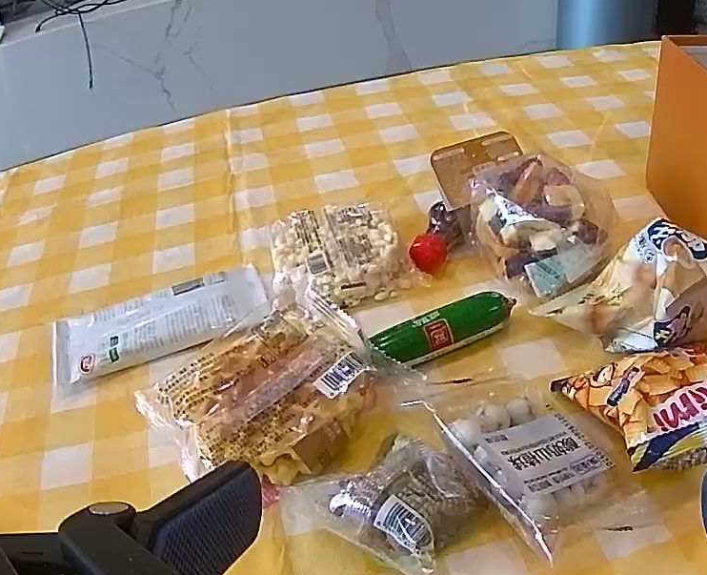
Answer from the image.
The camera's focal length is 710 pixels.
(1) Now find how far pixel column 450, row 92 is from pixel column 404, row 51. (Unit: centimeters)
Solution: 114.0
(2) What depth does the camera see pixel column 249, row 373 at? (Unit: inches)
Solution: 13.3
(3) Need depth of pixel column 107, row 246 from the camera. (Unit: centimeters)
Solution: 50.2
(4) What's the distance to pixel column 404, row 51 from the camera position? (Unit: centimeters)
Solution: 170.1
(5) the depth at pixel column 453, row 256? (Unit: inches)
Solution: 17.1
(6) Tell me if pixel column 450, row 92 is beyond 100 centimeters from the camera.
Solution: no
